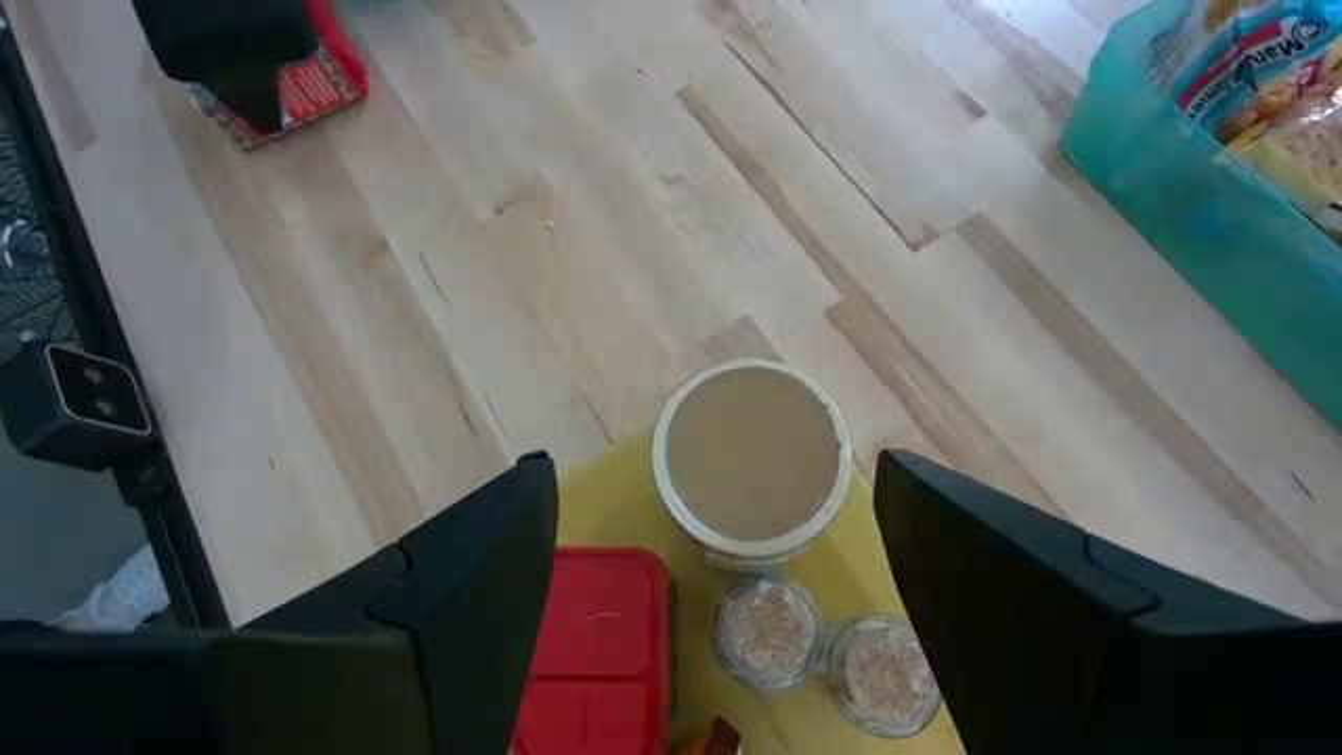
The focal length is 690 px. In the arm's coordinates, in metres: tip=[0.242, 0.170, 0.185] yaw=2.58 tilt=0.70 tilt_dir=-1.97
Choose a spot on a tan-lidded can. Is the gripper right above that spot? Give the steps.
Tan-lidded can: at (753, 462)
Where the gripper would land: (744, 542)
Offset right in the picture: about 0.004 m
Offset up in the picture: about 0.022 m
Picture right, in the arm's axes = (cos(yaw), sin(yaw)) = (cos(2.58), sin(2.58)) = (-0.846, 0.533)
Picture up, in the arm's axes = (-sin(yaw), cos(yaw)) = (-0.533, -0.846)
Move = offset right * picture right + offset up * picture up = 0.004 * (-0.846, 0.533) + 0.022 * (-0.533, -0.846) = (-0.015, -0.016) m
Goal = tip + move = (0.242, 0.170) + (-0.015, -0.016) = (0.227, 0.154) m
Distance to move = sqrt((-0.015)^2 + (-0.016)^2) = 0.022 m
Lined up (within 0.02 m)? 0.022 >= 0.02, so no
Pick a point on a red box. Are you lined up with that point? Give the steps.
Red box: at (598, 632)
Where the gripper would land: (744, 542)
Offset right in the picture: about -0.046 m
Offset up in the picture: about -0.025 m
Picture right, in the arm's axes = (cos(yaw), sin(yaw)) = (cos(2.58), sin(2.58)) = (-0.846, 0.533)
Picture up, in the arm's axes = (-sin(yaw), cos(yaw)) = (-0.533, -0.846)
Move = offset right * picture right + offset up * picture up = -0.046 * (-0.846, 0.533) + (-0.025) * (-0.533, -0.846) = (0.052, -0.003) m
Goal = tip + move = (0.242, 0.170) + (0.052, -0.003) = (0.294, 0.167) m
Distance to move = sqrt(0.052^2 + (-0.003)^2) = 0.052 m
Lined up (within 0.02 m)? 0.052 >= 0.02, so no
